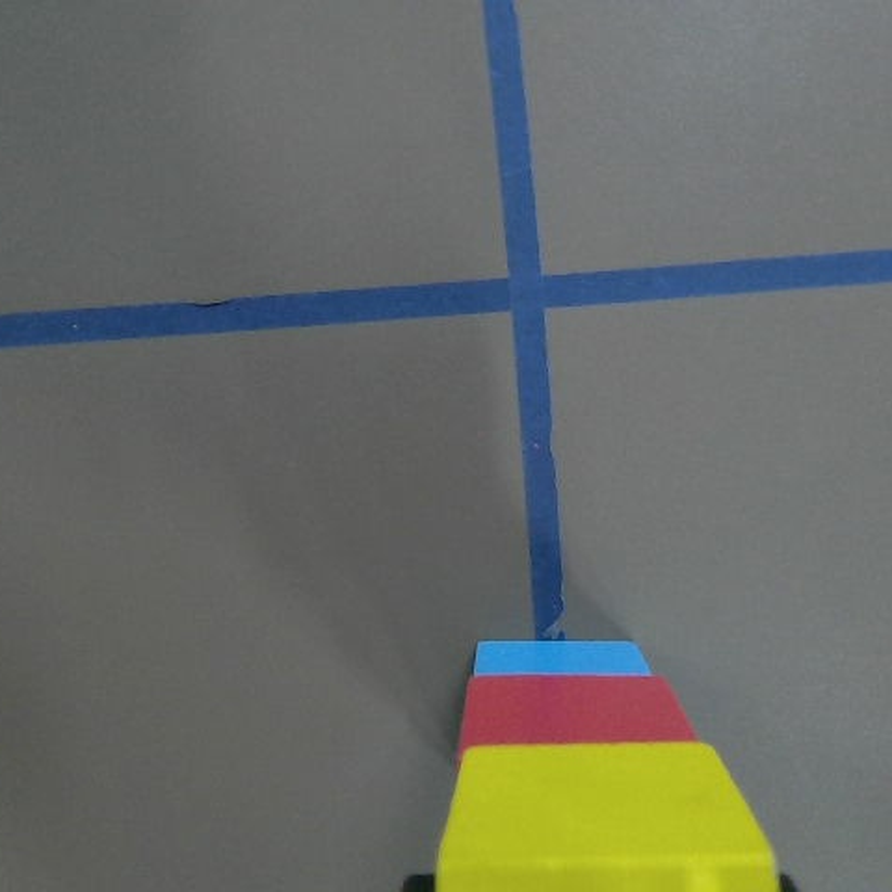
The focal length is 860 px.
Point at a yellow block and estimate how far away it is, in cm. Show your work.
Position in the image: (580, 816)
Edge pixels: (448, 817), (753, 817)
Apparent size = 753 - 448 = 305 px
Real size ≈ 5.1 cm
Distance from the camera = focal length * real size / apparent size = 860 * 5.1 / 305 = 14.4 cm
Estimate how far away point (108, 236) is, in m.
0.259
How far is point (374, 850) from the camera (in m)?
0.276
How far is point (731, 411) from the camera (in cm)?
26.7
